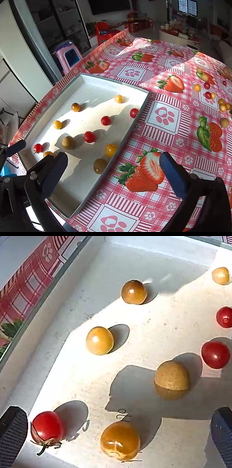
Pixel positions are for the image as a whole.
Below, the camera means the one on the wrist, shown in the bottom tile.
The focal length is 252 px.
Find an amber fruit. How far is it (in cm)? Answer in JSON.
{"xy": [119, 441], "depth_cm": 13.8}
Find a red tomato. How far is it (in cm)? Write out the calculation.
Position in the image: (215, 354)
Edge pixels: (215, 340), (215, 369)
Span in the image = 369 − 340 = 29 px
Physical span ≈ 2.2 cm
Depth = focal length × physical span ÷ span in the image = 252 × 2.2 ÷ 29 = 19.1 cm
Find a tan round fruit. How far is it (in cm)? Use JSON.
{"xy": [171, 380], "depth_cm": 16.2}
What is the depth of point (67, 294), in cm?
23.3
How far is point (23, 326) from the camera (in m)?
0.171
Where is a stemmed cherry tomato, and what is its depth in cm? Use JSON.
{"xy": [47, 426], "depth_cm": 14.4}
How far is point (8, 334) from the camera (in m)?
0.191
